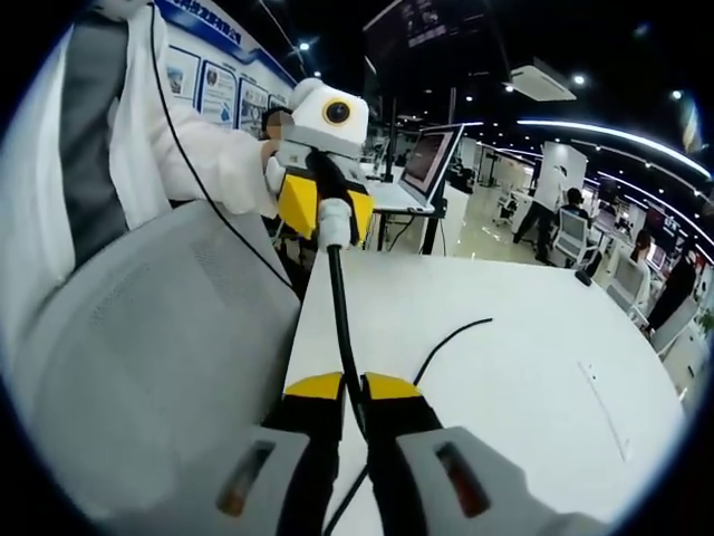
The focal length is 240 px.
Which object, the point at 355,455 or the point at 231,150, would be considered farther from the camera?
the point at 231,150

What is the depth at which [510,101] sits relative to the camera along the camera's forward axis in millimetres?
2734

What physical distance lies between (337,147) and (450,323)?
363mm

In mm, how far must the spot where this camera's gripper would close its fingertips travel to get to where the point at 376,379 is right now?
26

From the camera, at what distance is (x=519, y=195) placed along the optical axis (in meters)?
3.036

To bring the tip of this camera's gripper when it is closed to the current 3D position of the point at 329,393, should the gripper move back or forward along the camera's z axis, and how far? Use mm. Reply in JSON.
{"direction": "back", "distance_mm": 39}

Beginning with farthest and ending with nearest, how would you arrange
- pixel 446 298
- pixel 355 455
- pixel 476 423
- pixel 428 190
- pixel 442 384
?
pixel 428 190
pixel 446 298
pixel 442 384
pixel 476 423
pixel 355 455

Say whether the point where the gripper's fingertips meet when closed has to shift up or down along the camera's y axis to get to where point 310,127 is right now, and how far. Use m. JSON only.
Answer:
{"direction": "up", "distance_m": 0.189}

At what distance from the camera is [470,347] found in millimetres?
361

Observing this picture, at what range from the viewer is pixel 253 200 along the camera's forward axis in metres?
0.266

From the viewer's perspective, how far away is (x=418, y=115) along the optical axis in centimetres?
397.7

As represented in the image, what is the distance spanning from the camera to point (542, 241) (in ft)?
8.494

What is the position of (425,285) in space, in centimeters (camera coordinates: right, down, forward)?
(15.9, 3.9, 52.7)

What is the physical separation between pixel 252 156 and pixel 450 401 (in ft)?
1.342

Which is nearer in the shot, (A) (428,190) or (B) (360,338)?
(B) (360,338)

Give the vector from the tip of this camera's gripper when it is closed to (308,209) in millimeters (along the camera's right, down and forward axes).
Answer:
(-32, -96, 6)

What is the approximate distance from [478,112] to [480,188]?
187.2 cm

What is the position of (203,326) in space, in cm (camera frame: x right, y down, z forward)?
(-17.0, 6.5, 21.6)

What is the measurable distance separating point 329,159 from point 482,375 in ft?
1.207

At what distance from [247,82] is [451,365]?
2828 millimetres

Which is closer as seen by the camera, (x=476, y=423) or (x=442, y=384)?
(x=476, y=423)

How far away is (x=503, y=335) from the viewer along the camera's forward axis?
38.7cm

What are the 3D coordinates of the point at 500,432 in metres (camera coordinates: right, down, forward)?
(0.194, 0.222, 0.214)

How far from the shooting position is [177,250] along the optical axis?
0.201 metres

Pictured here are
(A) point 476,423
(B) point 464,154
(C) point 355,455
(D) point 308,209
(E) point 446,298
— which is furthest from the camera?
(B) point 464,154

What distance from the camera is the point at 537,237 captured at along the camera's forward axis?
2883mm

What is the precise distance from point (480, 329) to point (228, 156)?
50.5cm
